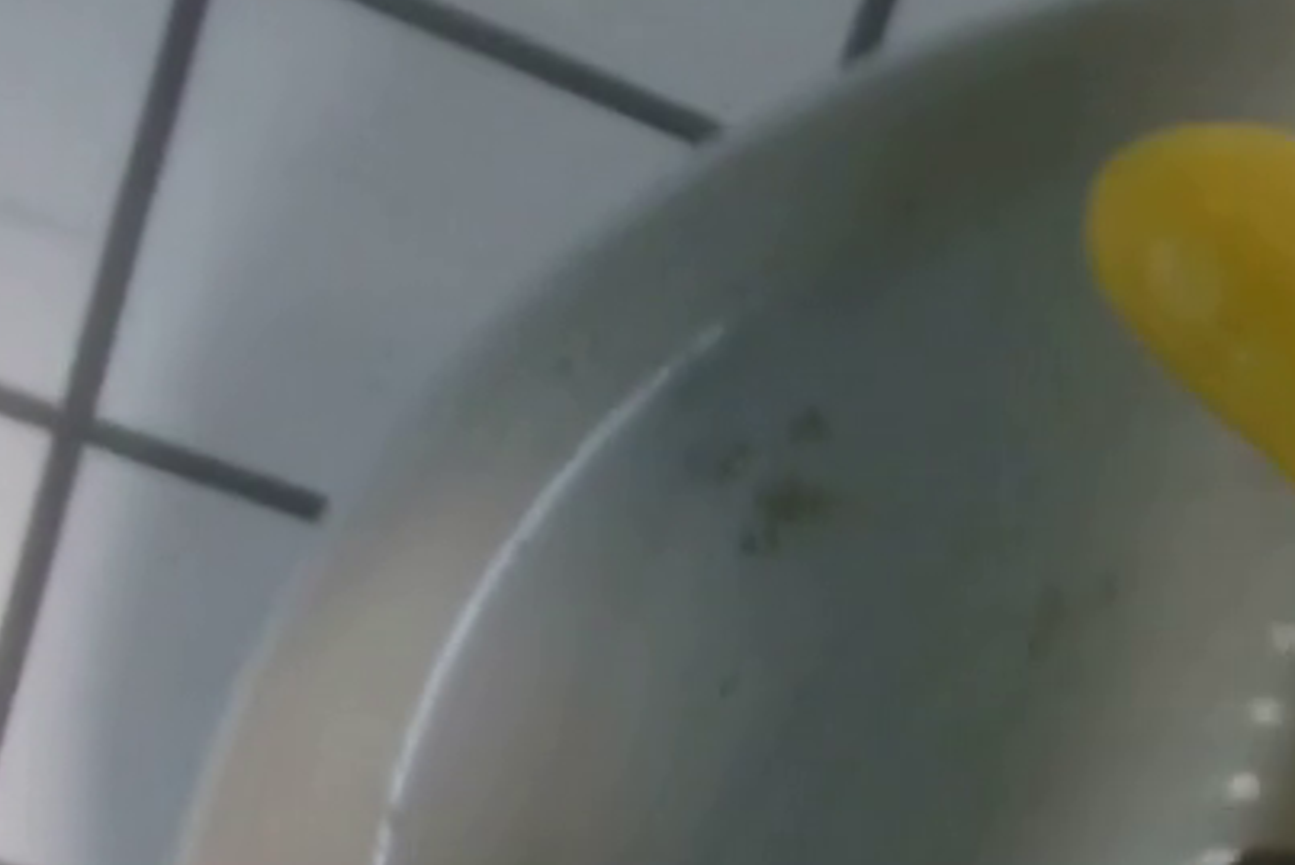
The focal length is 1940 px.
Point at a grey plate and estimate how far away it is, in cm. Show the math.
Pixel: (756, 747)
Edges: (447, 388), (1236, 846)
Size in the image = sqrt((1236 - 447)^2 + (846 - 388)^2) = 912 px
Physical size ≈ 8.0 cm
Depth = focal length * physical size / size in the image = 1940 * 8.0 / 912 = 17.0 cm
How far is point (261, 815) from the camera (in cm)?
15.7
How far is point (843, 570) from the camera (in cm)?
16.5
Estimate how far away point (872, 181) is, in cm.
15.5
